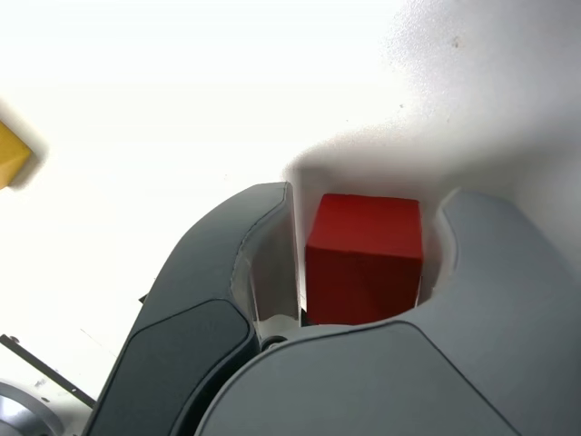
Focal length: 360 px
I want to know how far the red block at 363,273 is from the camera.
[1] 0.171m [2] 0.084m [3] 0.120m
=> 3
The spot at pixel 40,272 is how far from the camera?
[1] 0.875m [2] 0.464m [3] 1.649m [4] 0.246m
=> 4
Kindly provide the distance between the spot at pixel 225,52 and the red block at 363,273.
[1] 0.048m [2] 0.098m
=> 2
How far does the spot at pixel 67,109 lie from the point of view of this shot?
[1] 0.168m [2] 0.346m [3] 0.082m
=> 1
What's the camera depth reading for the spot at pixel 552,189?
[1] 0.064m [2] 0.132m
=> 2
